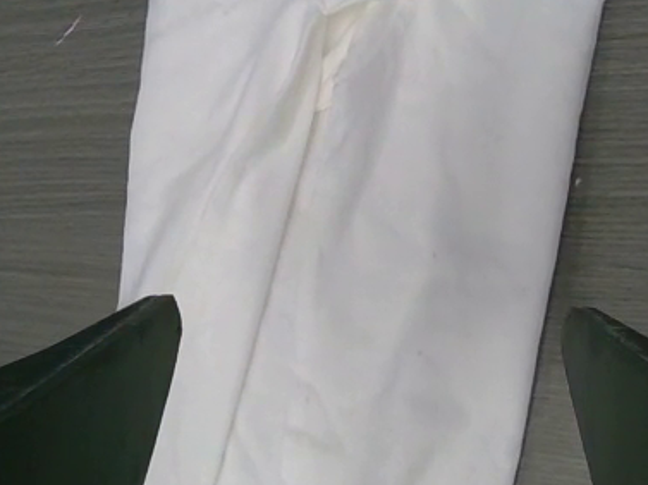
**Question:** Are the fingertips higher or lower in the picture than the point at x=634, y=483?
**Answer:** In the picture, the fingertips appear higher than the point at x=634, y=483.

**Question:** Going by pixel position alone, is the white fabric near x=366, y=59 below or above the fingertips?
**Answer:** In the picture, the white fabric near x=366, y=59 is above the fingertips.

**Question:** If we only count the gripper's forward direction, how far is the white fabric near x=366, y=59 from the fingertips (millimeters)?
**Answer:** That'd be 185 mm.

